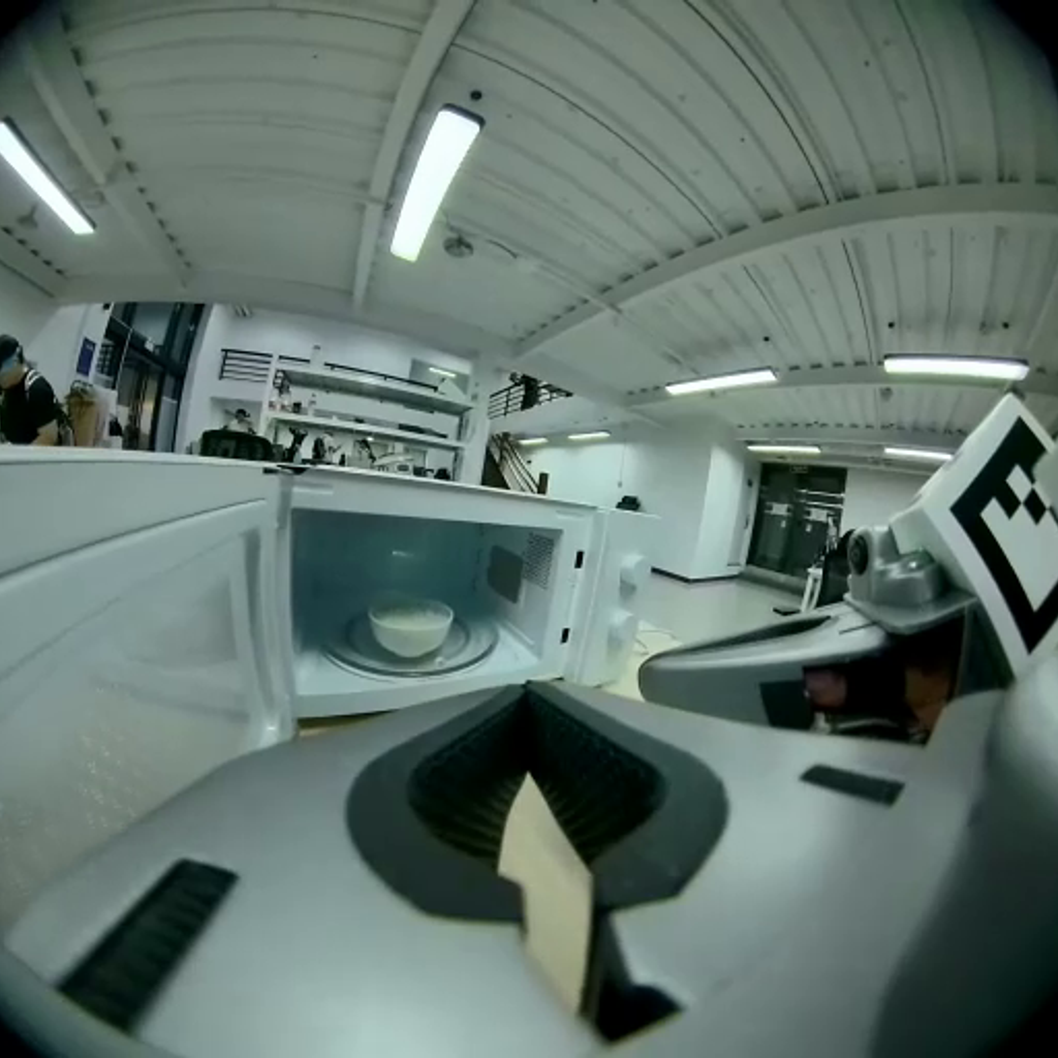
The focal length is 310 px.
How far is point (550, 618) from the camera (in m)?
0.394
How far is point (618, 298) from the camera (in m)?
2.266
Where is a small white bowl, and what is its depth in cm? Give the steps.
Position in the image: (408, 627)
Endpoints: (372, 629), (449, 629)
Apparent size = 449 - 372 = 77 px
Actual size ≈ 8.8 cm
Distance = focal length · actual size / apparent size = 310 · 8.8 / 77 = 35.4 cm
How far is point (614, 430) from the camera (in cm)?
542.0
